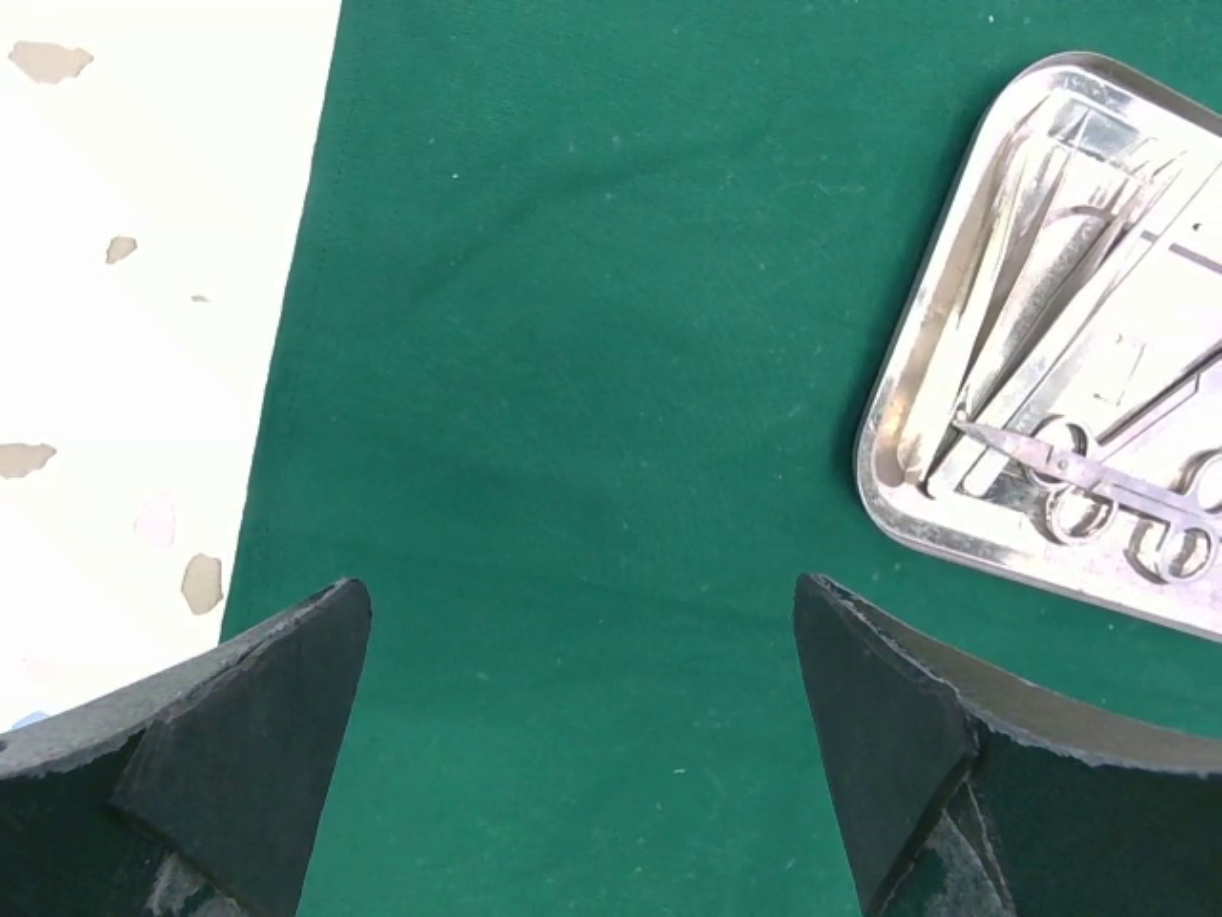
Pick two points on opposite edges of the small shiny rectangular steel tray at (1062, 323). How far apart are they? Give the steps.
Physical size ≈ 17.1 cm
Edges: (1027, 581), (1171, 92)
Apparent size = √((1171 − 1027)² + (581 − 92)²) = 510 px
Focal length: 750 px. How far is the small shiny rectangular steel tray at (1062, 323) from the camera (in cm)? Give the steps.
Depth = focal length × physical size / apparent size = 750 × 17.1 / 510 = 25.1 cm
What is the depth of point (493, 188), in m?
0.213
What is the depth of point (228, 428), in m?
0.219
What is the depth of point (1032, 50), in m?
0.233
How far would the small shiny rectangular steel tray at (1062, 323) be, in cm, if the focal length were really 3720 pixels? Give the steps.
Depth = focal length × physical size / apparent size = 3720 × 17.1 / 510 = 124.7 cm
